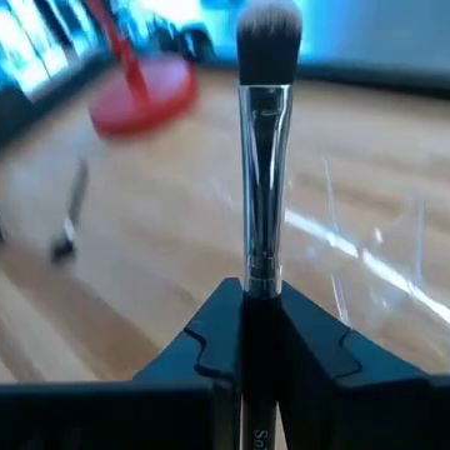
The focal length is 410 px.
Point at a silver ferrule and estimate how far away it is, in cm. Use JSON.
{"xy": [266, 100], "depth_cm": 7.1}
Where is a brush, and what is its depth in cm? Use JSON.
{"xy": [269, 23], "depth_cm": 6.6}
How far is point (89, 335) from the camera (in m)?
0.317
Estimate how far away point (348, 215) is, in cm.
31.7
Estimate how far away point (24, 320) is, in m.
0.349
